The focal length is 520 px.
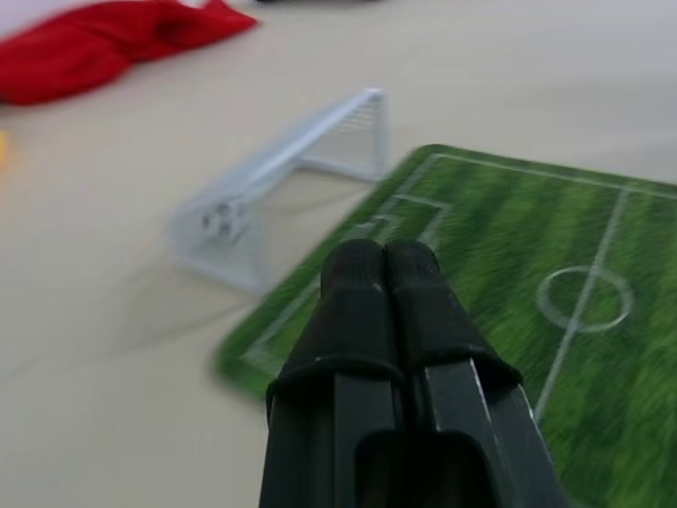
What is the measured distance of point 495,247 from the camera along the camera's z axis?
25.9 centimetres

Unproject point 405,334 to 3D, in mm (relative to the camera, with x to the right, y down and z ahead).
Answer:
(9, 11, 70)

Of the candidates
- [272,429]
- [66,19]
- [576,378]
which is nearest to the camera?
[272,429]

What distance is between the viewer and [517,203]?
0.941 ft

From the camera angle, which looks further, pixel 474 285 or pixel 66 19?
pixel 66 19

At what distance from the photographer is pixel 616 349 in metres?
0.20

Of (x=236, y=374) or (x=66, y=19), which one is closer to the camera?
(x=236, y=374)

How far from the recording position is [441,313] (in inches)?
2.86

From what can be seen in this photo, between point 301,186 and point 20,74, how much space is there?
0.37 m

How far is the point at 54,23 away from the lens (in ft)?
1.79

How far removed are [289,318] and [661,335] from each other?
0.497 feet

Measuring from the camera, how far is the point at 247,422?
0.20 metres

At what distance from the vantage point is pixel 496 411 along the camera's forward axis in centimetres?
6.2

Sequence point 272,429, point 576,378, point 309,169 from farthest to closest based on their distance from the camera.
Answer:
point 309,169
point 576,378
point 272,429

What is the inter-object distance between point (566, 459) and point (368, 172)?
0.710 ft

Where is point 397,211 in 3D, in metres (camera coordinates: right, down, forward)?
(0.034, -0.024, 0.296)

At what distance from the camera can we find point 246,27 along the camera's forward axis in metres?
0.68

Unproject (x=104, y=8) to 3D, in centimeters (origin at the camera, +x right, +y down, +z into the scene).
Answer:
(-25.4, -26.7, 55.5)

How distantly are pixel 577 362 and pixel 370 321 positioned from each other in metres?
0.15

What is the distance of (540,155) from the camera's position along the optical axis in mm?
326

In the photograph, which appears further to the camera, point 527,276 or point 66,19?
point 66,19

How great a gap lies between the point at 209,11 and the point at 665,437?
65.4 centimetres

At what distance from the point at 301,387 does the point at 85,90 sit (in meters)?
0.62
